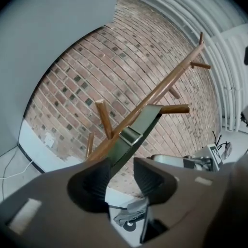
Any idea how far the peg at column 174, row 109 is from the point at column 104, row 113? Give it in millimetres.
130 mm
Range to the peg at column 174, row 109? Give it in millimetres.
121 mm
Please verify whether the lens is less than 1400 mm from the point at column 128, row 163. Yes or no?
yes
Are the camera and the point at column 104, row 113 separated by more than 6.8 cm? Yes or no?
yes
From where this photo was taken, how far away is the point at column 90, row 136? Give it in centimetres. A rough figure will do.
23 cm
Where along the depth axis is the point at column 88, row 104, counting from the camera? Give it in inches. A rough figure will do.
18 in
